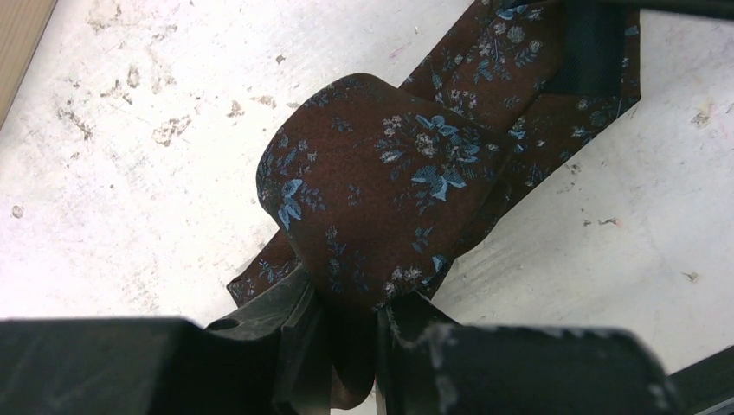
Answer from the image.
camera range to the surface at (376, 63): 17.2 centimeters
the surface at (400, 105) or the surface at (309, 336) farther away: the surface at (400, 105)
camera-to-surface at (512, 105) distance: 15.5 centimeters
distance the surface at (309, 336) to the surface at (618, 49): 17.0 centimeters
